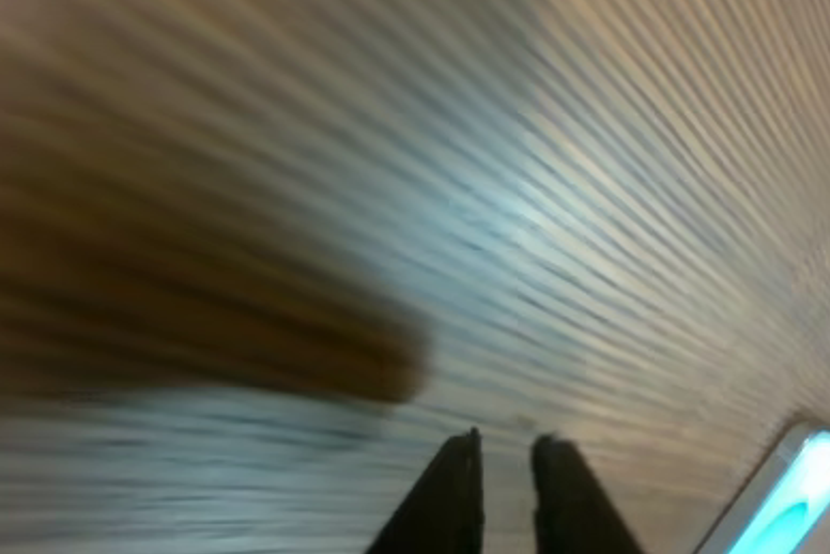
What's the straight-line gap from fingertip to the phone at (766, 522) in cm? 16.0
